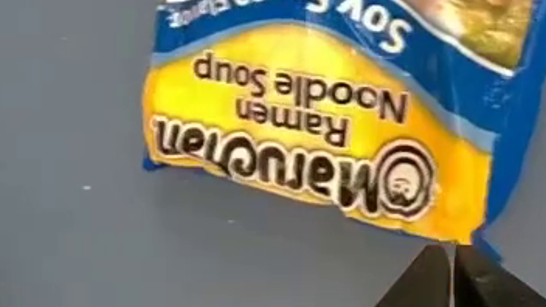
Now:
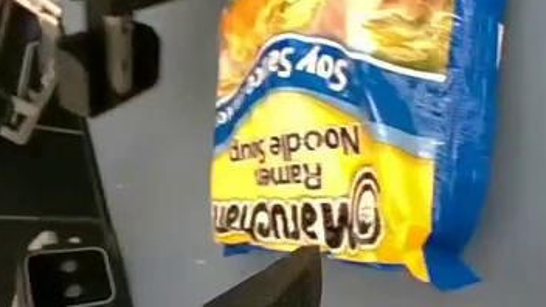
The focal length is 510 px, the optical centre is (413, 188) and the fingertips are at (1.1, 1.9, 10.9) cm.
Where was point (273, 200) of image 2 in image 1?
[267, 142]
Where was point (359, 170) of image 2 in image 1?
[398, 140]
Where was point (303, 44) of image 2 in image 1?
out of view
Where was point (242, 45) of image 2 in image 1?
out of view
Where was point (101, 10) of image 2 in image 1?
out of view
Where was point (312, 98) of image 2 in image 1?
[348, 47]
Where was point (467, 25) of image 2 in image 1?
[538, 23]
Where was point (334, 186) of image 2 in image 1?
[360, 147]
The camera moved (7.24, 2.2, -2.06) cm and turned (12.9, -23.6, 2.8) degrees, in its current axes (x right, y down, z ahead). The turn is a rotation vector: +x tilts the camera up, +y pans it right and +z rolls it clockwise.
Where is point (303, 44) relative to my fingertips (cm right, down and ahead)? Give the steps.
In image 1: out of view, so can't triangulate
Depth ≈ 15.7 cm
Right of the camera = (x − centre x) × depth ÷ focal length = (303 − 413) × 15.7 ÷ 510 = -3.4 cm
Down from the camera = (y − centre y) × depth ÷ focal length = (44 − 188) × 15.7 ÷ 510 = -4.4 cm
Offset = (right, down, depth) − fingertips = (-3.4, -4.4, 15.7) − (1.1, 1.9, 10.9) = (-4.5, -6.3, 4.8) cm
Between the fingers? no
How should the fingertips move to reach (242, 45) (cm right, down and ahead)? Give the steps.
In image 1: out of view, so can't triangulate
Depth ≈ 18.0 cm
Right of the camera = (x − centre x) × depth ÷ focal length = (242 − 413) × 18.0 ÷ 510 = -6.0 cm
Down from the camera = (y − centre y) × depth ÷ focal length = (45 − 188) × 18.0 ÷ 510 = -5.0 cm
Offset = (right, down, depth) − fingertips = (-6.0, -5.0, 18.0) − (1.1, 1.9, 10.9) = (-7.1, -6.9, 7.1) cm
Between the fingers? no
